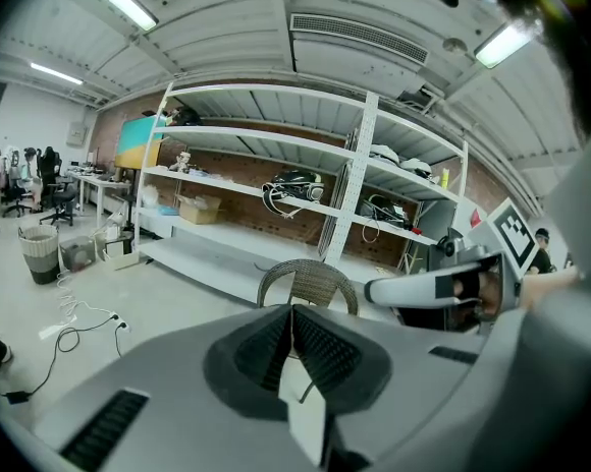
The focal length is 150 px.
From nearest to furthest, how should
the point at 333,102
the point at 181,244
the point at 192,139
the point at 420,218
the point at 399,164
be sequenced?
the point at 333,102, the point at 399,164, the point at 192,139, the point at 420,218, the point at 181,244

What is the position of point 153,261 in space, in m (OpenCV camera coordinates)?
(-1.633, 0.319, 1.359)

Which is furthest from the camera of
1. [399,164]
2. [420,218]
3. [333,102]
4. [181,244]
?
[181,244]

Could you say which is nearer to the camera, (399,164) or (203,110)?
(399,164)

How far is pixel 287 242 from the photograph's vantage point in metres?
1.549

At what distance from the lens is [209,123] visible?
1529mm

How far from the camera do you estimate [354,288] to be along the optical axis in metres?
0.825

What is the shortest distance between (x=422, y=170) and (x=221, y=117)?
2198mm

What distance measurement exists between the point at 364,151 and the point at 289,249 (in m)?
0.981

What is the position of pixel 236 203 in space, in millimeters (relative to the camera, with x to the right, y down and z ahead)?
(-697, -382, 1722)

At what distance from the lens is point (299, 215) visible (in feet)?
5.591

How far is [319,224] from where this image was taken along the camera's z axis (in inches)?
67.27

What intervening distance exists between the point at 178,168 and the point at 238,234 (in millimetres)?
835

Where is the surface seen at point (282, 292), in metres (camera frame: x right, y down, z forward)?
(-0.116, 0.530, 1.385)

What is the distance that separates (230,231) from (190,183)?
1.059 m

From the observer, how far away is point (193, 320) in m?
0.928

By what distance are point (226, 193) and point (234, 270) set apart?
0.914 metres

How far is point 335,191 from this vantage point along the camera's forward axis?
155.7 centimetres

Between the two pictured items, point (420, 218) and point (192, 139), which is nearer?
point (192, 139)

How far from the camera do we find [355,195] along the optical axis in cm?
100.4

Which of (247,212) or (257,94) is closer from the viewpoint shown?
(257,94)

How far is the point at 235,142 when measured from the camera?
1234 mm

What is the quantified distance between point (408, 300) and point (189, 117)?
1.898 m
